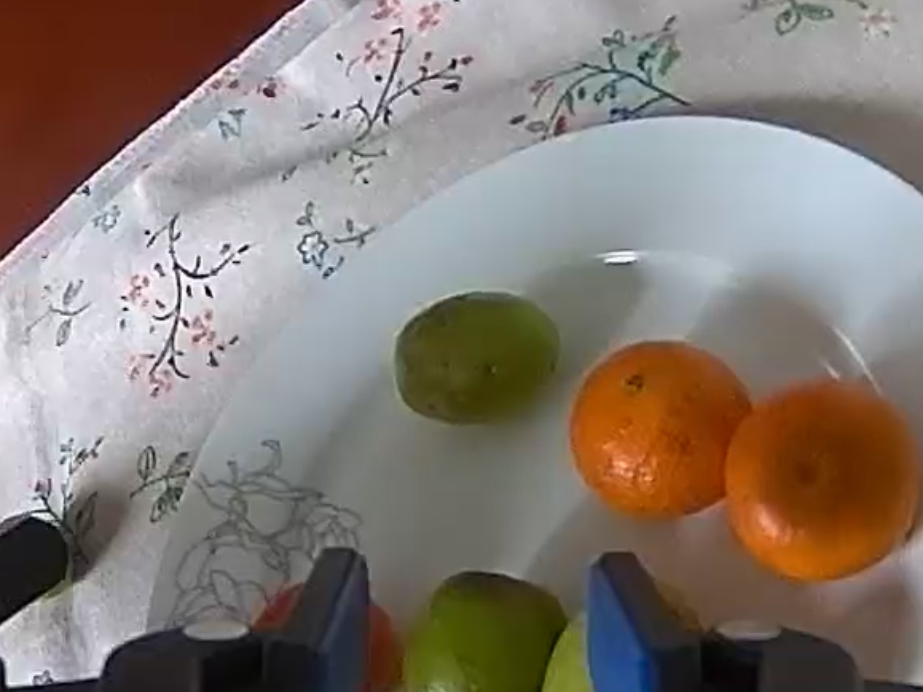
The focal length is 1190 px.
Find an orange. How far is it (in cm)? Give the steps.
Position in the image: (821, 463)
Edge pixels: (815, 382), (829, 579)
Size in pixels = √((829 - 815)² + (579 - 382)²) = 197 px
True size ≈ 3.3 cm
Distance = focal length × true size / size in pixels = 1190 × 3.3 / 197 = 19.9 cm
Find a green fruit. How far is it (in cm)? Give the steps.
Position in the image: (477, 354)
Edge pixels: (394, 357), (558, 357)
Size in pixels = 558 - 394 = 164 px
True size ≈ 3.4 cm
Distance = focal length × true size / size in pixels = 1190 × 3.4 / 164 = 24.7 cm
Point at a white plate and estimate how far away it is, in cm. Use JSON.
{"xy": [769, 246], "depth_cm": 23.5}
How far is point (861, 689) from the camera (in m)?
0.086
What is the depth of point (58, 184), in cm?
39.0
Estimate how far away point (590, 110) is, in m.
0.284
